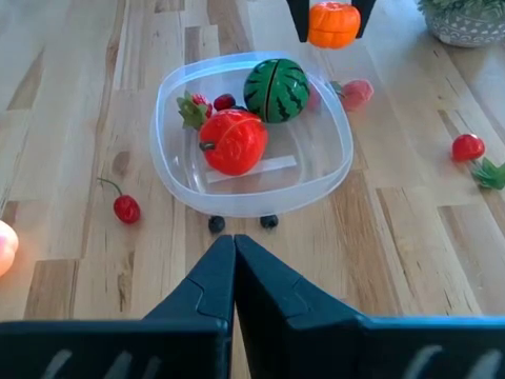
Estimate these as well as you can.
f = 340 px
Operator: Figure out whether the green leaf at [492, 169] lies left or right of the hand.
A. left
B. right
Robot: B. right
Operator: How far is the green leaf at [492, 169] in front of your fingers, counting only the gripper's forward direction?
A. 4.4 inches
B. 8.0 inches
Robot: B. 8.0 inches
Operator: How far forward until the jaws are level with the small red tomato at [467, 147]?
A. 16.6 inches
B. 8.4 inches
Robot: B. 8.4 inches
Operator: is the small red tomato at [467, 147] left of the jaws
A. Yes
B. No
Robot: B. No
